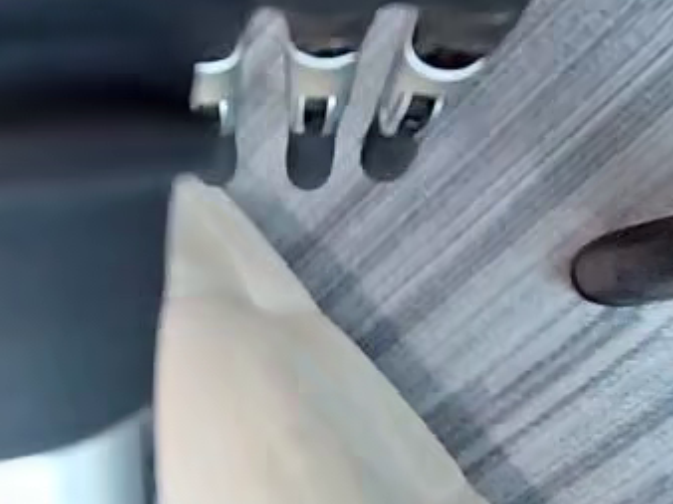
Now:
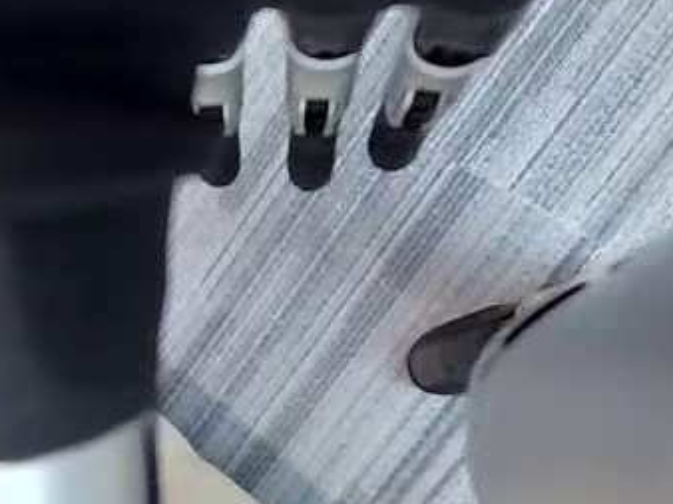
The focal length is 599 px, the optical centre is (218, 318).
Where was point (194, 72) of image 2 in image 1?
on the gripper
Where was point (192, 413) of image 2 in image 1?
[319, 279]
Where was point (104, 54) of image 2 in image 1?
on the gripper
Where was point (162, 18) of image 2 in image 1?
on the gripper
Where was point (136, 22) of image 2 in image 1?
on the gripper
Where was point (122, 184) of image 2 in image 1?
on the gripper
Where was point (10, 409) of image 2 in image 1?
on the gripper
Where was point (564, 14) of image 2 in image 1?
out of view
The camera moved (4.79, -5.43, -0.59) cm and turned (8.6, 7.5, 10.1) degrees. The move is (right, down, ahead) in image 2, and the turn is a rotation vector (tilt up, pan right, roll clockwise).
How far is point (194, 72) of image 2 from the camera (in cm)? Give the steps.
In image 1: it moves with the camera, so can't triangulate
Depth ≈ 5.9 cm
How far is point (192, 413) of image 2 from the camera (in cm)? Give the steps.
In image 1: (319, 279)
Lens distortion: small
With the camera's turn undone = (319, 279) rotated by (-8.6, -7.5, -10.1) degrees = (240, 359)
Disparity in y = 359 − 413 = -54 px
Pixels from centre = 359 − 318 = 41 px
Depth = (focal length × move down − pixels from centre × move ahead) ÷ disparity = (599 × (-5.43) − 41 × (-0.59)) ÷ (-54) = (-3252.57 − (-24.19)) ÷ (-54) = -3228.38 ÷ (-54) = 59.8 cm
